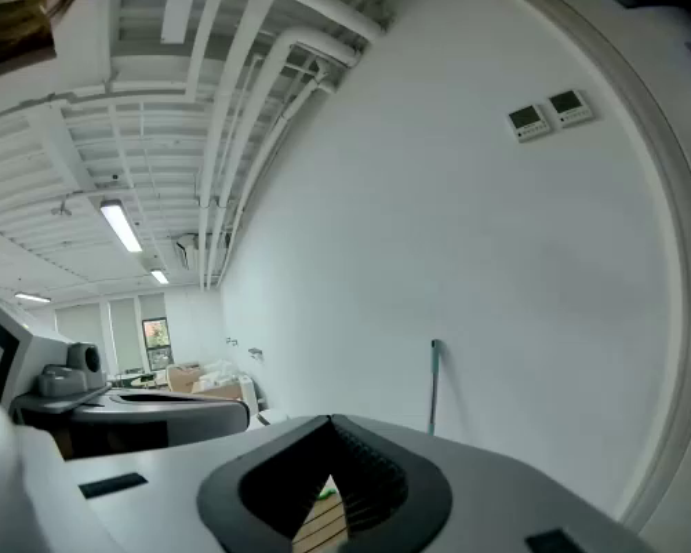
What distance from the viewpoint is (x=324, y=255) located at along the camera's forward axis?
1.151 meters

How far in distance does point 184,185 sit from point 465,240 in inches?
103.85

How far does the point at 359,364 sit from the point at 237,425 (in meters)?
0.913

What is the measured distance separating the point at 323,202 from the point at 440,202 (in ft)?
2.244

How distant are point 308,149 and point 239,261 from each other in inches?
79.45

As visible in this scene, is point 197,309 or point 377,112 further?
point 197,309

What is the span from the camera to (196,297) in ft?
13.809

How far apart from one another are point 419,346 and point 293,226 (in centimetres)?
115.5

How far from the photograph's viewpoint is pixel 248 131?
1219mm

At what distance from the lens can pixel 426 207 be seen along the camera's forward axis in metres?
0.685

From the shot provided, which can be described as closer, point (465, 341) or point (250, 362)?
point (465, 341)

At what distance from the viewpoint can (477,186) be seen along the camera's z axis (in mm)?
553

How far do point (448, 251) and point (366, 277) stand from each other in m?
0.376

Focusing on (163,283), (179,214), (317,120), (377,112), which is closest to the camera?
(377,112)

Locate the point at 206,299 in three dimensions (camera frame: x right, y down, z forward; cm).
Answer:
(-325.5, 47.9, 429.2)

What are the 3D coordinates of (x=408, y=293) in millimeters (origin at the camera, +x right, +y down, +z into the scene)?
(229, 57, 738)

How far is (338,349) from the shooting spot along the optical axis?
42.11 inches

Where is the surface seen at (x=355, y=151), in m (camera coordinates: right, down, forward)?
(0.049, -0.602, 0.943)

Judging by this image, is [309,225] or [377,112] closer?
[377,112]

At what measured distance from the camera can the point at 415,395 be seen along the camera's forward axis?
691 millimetres

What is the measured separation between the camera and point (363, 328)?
36.31 inches

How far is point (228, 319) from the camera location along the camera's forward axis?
3.767 meters

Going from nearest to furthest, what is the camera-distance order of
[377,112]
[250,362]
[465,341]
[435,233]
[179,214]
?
1. [465,341]
2. [435,233]
3. [377,112]
4. [179,214]
5. [250,362]
